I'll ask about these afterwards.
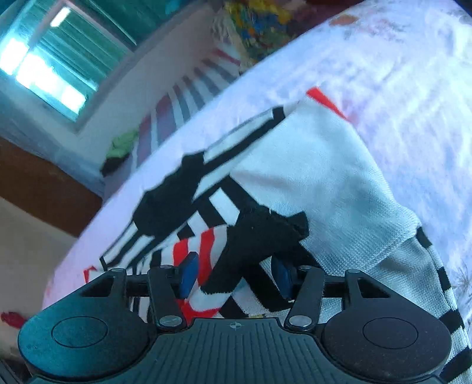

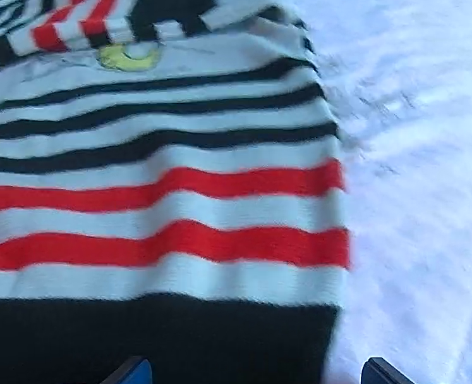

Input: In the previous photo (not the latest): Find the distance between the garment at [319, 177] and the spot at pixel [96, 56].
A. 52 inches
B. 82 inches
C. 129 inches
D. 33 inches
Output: B
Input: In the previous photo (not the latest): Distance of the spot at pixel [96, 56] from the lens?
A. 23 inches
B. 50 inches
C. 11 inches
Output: B
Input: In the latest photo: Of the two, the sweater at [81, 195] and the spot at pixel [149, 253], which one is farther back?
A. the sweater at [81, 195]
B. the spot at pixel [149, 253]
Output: A
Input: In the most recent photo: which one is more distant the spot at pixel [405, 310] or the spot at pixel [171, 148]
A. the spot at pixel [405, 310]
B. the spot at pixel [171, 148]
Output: B
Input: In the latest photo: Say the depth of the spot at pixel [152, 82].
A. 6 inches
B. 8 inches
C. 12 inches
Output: C
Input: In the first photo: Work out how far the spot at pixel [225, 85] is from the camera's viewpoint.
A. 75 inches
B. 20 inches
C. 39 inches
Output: C
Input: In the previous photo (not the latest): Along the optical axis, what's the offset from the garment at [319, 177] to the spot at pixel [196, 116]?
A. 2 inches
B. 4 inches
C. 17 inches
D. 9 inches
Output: D
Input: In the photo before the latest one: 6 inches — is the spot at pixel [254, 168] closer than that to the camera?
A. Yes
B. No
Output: B
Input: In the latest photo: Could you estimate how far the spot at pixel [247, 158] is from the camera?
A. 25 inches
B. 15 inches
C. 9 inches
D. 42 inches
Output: C
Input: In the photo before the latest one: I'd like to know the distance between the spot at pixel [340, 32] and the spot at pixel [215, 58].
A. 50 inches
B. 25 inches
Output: A
